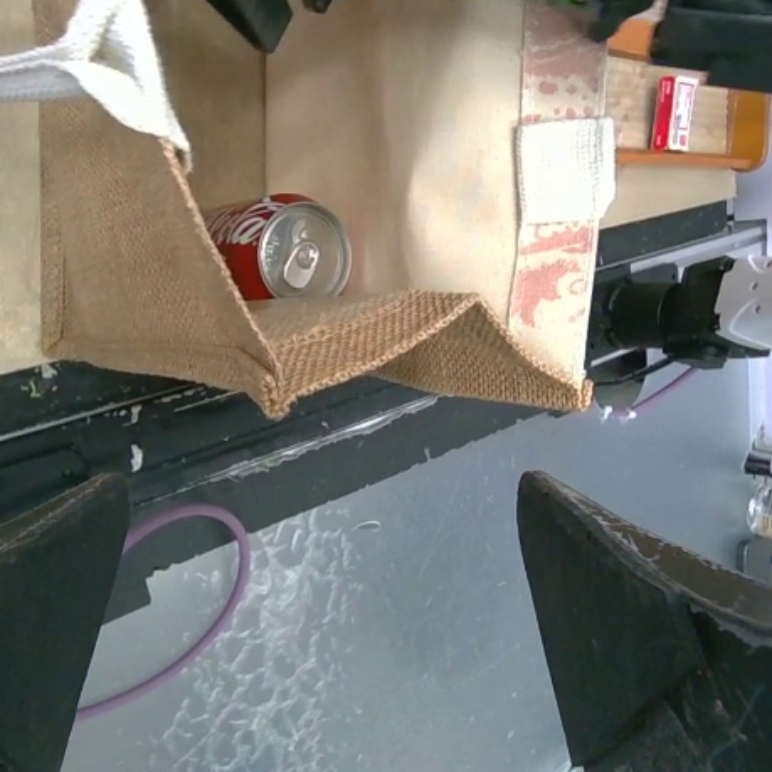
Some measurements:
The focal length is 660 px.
If you extend the line from the white handle @ (108, 27) through the red cola can @ (285, 246) beyond the red cola can @ (285, 246), does it keep heading right or left horizontally?
right
Scrolling through this picture from its lower end, which of the white handle @ (108, 27) or the red cola can @ (285, 246) do you come across first?
the red cola can
In this photo, which edge of the white handle @ (108, 27) faces toward the red cola can @ (285, 246): left or right?
right
Cropping in from just one edge, from which edge, bottom or top, would the red cola can @ (285, 246) survive longer than the white handle @ (108, 27)?
top
